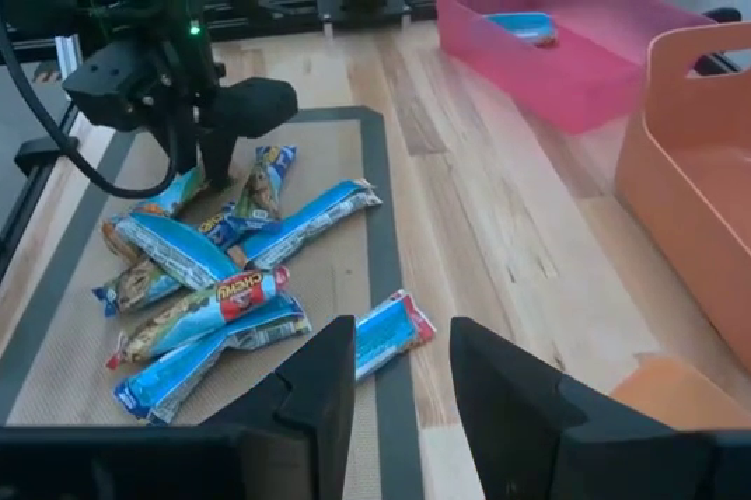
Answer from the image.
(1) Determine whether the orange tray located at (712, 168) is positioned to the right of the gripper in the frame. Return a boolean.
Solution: true
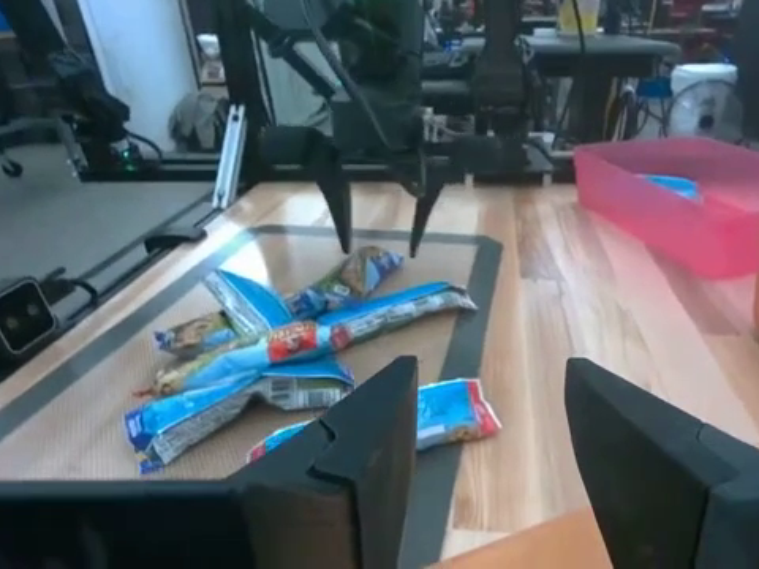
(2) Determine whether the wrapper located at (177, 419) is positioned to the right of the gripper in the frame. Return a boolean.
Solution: false
